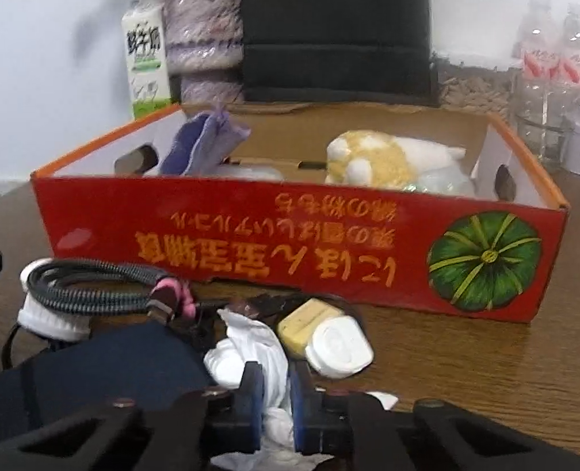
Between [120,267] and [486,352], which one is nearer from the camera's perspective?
[486,352]

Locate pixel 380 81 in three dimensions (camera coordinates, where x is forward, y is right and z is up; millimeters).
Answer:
(524, 118, 201)

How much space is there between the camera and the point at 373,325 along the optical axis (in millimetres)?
221

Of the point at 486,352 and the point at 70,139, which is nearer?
the point at 486,352

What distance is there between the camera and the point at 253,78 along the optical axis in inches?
22.94

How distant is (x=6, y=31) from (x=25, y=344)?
1.042 metres

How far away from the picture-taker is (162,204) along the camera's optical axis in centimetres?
23.7

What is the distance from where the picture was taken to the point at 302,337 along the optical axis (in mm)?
196

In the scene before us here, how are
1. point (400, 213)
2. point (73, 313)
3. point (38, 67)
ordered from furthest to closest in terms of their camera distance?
point (38, 67), point (400, 213), point (73, 313)

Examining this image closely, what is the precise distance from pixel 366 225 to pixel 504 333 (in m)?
0.098

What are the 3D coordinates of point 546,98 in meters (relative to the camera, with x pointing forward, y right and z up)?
(0.459, 0.328, 0.182)

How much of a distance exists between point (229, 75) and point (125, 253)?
43.5cm

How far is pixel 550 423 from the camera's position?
5.98 inches

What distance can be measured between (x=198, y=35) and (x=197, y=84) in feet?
0.264

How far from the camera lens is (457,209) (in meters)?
0.193

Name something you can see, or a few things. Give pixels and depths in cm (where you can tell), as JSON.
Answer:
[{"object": "dark pouch", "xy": [91, 385]}, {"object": "tissue", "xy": [273, 357]}, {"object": "box", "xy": [298, 247], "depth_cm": 22.7}, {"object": "coiled cable", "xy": [91, 287]}, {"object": "white plug", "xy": [340, 348], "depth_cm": 18.6}, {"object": "yellow block", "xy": [304, 319], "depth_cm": 20.8}]

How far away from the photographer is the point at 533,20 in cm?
47.6

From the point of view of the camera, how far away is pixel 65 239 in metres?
0.276
